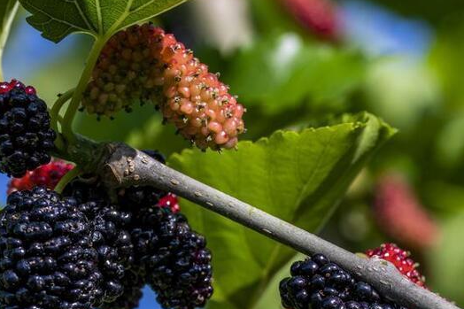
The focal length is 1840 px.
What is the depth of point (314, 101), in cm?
32.7
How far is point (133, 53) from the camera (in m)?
0.229
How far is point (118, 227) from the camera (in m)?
0.227
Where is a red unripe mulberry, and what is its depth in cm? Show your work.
Position in the image: (164, 86)
Opposite edges: (100, 52), (242, 127)
Size in the image = √((242 − 100)² + (127 − 52)²) = 161 px
Real size ≈ 2.0 cm
Depth = focal length × real size ÷ size in the image = 1840 × 2.0 ÷ 161 = 22.9 cm
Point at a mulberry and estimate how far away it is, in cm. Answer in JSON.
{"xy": [42, 294], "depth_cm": 21.2}
